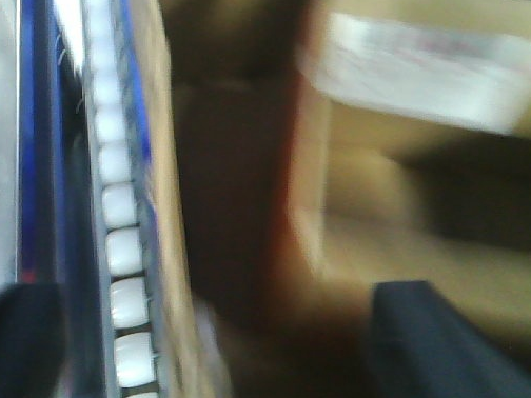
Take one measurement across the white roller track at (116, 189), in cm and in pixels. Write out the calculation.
Actual size ≈ 2.5 cm
Endpoints: (101, 191), (136, 187)
Size in pixels = sqrt((136 - 101)^2 + (191 - 187)^2) = 35 px
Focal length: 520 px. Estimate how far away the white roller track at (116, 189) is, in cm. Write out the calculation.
Depth = focal length * actual size / size in pixels = 520 * 2.5 / 35 = 37.1 cm
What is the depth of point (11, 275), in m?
0.325
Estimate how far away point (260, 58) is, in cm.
41.2
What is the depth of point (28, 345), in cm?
9.1
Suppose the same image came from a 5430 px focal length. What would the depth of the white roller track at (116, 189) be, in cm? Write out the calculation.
Depth = focal length * actual size / size in pixels = 5430 * 2.5 / 35 = 387.9 cm
